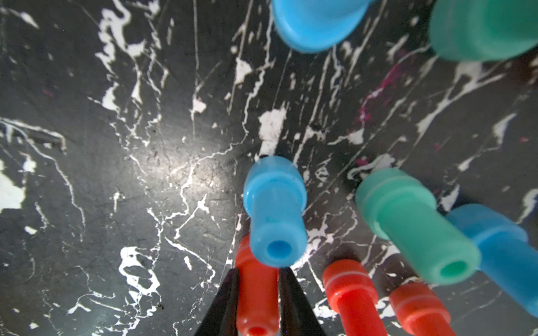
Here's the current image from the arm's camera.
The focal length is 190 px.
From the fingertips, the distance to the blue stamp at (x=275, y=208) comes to 5 cm.
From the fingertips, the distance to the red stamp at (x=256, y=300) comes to 2 cm.
